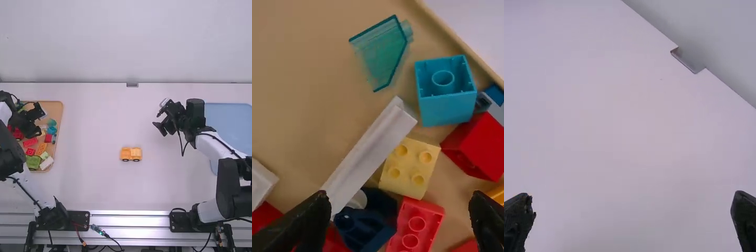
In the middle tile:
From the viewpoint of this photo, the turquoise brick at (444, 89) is 117 mm away.
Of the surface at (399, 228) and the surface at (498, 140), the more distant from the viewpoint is the surface at (399, 228).
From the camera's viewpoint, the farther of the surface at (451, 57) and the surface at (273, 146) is the surface at (273, 146).
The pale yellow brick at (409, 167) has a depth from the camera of 134 mm.
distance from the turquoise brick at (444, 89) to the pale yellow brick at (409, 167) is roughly 55 mm
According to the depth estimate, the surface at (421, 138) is 137 mm from the camera.
